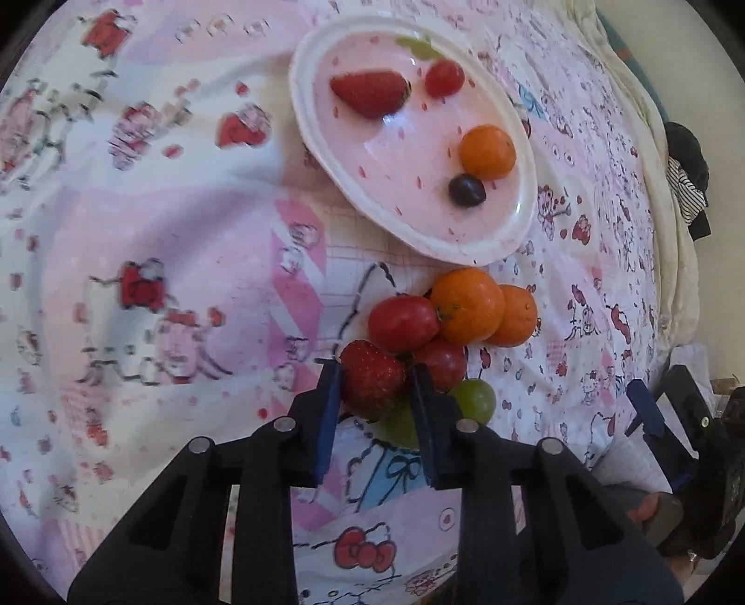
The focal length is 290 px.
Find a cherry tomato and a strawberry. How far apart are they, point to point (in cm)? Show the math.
Cherry tomato: at (402, 324), depth ≈ 13.6 cm
Strawberry: at (376, 95), depth ≈ 13.3 cm
Offset in the image plane ≈ 12.8 cm
Depth offset = 13.6 - 13.3 = 0.3 cm
Distance = √(offset in the image plane² + depth offset²) = √(12.8² + 0.3²) = 12.8 cm
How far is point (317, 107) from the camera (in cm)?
12.7
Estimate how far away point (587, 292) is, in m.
0.241
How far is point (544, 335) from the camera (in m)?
0.208
